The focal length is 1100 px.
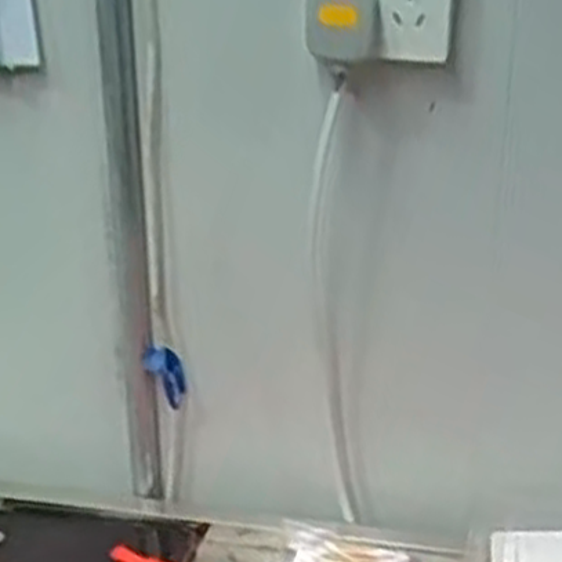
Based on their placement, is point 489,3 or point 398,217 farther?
point 398,217

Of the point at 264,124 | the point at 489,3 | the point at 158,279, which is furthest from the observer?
the point at 158,279

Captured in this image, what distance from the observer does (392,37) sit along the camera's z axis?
2.083 feet

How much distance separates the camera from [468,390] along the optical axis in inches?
28.88

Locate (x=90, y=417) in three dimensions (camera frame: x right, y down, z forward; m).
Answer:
(-0.141, 0.102, 0.819)

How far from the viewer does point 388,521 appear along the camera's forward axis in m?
0.792

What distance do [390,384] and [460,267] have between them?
0.323 feet

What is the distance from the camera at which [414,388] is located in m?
0.742

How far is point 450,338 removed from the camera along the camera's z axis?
2.382 ft

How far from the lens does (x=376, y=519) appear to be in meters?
0.793

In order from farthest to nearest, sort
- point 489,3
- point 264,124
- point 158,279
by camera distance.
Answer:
1. point 158,279
2. point 264,124
3. point 489,3

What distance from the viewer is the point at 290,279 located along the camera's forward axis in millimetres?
730

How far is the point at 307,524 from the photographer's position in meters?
0.789

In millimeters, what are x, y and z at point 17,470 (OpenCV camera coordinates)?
(-206, 148, 861)

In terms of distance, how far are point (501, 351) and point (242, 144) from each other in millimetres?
216

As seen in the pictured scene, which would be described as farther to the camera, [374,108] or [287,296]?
[287,296]

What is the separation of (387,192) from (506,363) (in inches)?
5.53

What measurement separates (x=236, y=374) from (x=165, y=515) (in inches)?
5.04

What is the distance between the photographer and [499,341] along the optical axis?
718mm

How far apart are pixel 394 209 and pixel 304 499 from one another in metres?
0.233

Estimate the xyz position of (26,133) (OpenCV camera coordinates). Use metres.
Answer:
(-0.163, -0.094, 0.734)

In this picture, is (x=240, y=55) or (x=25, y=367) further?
(x=25, y=367)

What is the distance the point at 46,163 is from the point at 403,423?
295mm
